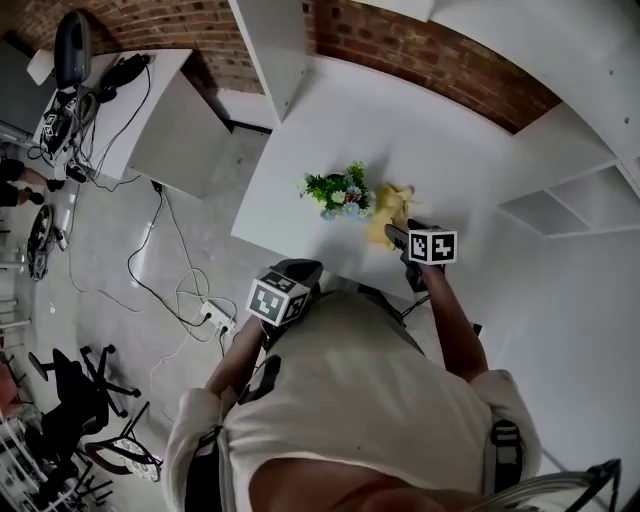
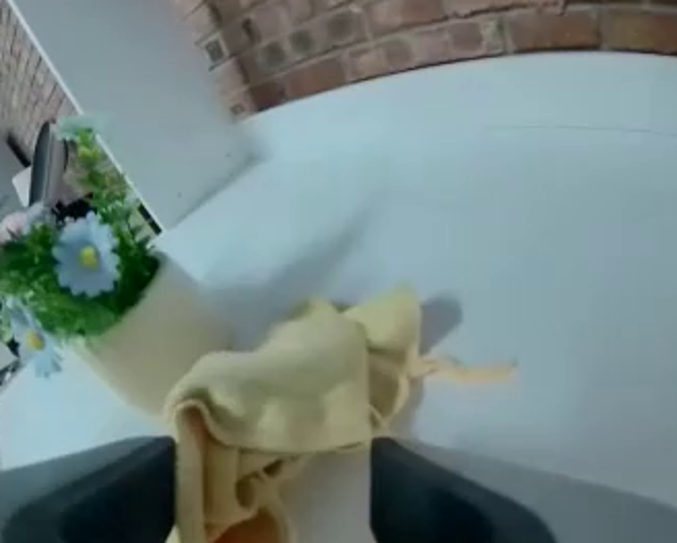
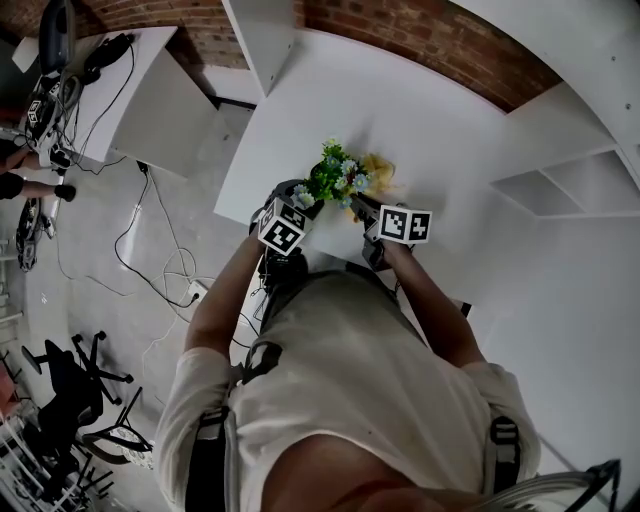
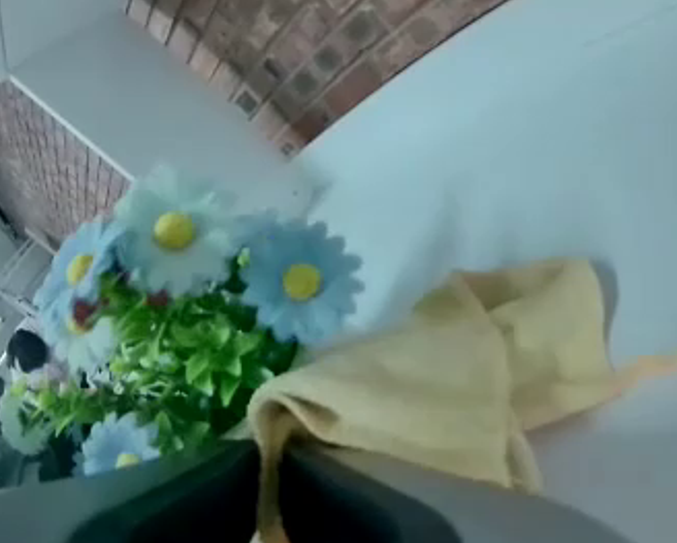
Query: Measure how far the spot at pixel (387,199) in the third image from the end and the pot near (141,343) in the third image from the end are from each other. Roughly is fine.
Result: 10 inches
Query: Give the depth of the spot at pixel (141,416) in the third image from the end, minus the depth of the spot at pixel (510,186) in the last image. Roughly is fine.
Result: -2 inches
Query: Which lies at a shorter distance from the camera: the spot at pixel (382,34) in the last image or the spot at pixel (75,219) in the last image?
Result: The spot at pixel (382,34) in the last image
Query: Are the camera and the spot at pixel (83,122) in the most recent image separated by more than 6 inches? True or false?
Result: True
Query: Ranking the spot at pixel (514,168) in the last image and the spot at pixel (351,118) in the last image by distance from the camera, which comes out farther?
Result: The spot at pixel (351,118) in the last image
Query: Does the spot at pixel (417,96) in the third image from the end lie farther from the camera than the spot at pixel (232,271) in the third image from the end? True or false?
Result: True
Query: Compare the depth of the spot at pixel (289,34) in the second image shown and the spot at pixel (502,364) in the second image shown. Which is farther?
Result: The spot at pixel (289,34) in the second image shown
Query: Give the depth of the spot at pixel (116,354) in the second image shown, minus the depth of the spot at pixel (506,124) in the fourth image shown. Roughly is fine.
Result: -5 inches
